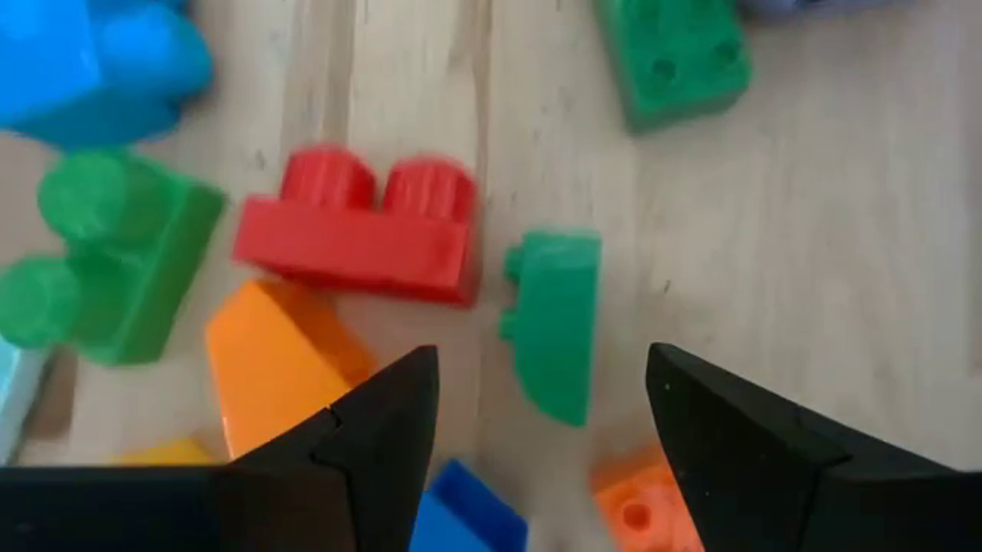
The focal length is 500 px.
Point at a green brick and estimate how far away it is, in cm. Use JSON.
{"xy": [89, 299], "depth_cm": 13.7}
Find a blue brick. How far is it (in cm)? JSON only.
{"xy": [103, 59], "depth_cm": 14.5}
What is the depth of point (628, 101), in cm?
14.5
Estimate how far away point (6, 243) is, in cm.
17.6
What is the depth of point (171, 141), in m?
0.172
